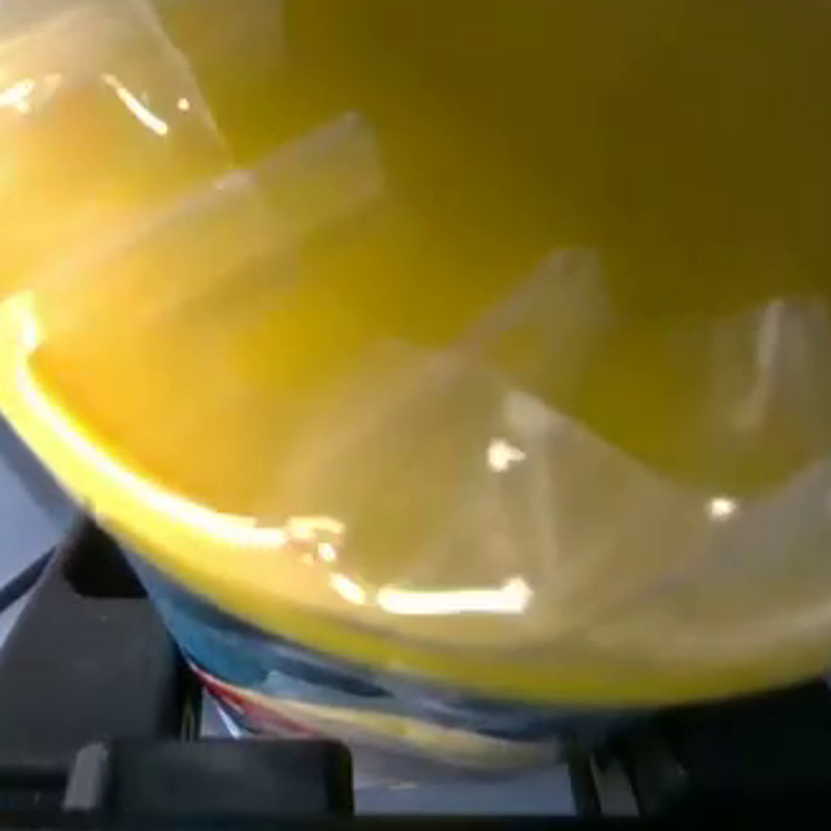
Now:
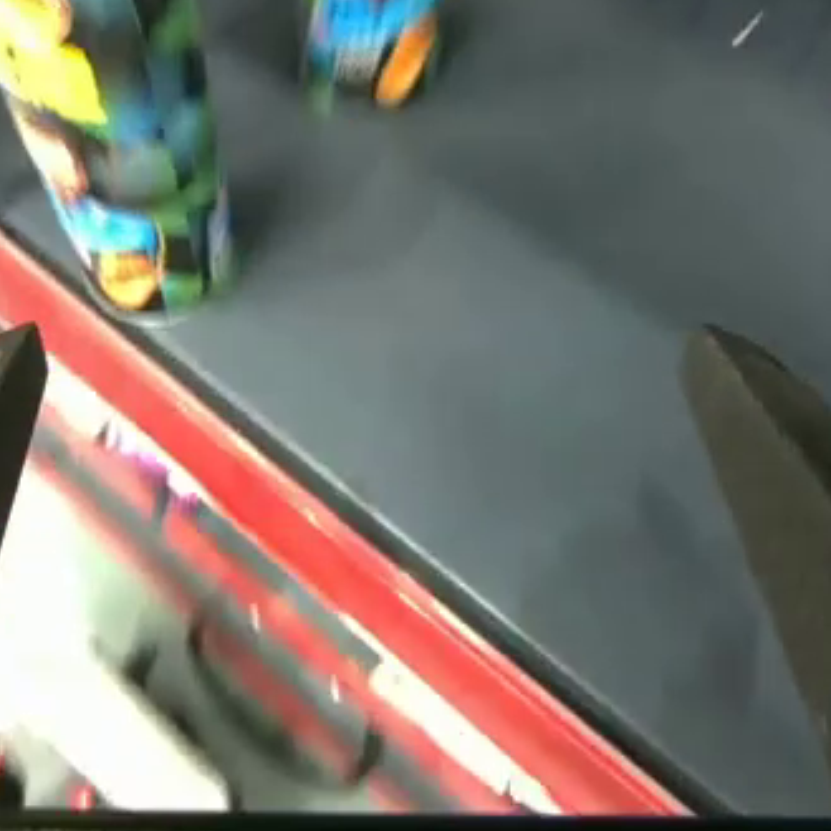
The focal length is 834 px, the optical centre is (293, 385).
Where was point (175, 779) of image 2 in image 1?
out of view
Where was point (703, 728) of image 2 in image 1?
out of view
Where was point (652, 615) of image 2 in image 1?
out of view
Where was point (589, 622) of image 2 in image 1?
out of view
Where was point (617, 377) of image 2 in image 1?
out of view
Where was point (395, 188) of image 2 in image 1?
out of view
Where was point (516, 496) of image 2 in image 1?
out of view
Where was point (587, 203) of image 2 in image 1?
out of view
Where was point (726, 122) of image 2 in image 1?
out of view
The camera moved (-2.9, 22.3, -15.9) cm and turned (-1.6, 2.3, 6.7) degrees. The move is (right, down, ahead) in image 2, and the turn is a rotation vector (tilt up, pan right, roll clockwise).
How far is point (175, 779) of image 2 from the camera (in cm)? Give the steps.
Match in image 1: out of view, so can't triangulate
Depth by eye: about 91.7 cm
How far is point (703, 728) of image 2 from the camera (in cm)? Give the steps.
Match in image 1: out of view, so can't triangulate
Depth by eye: about 26.1 cm
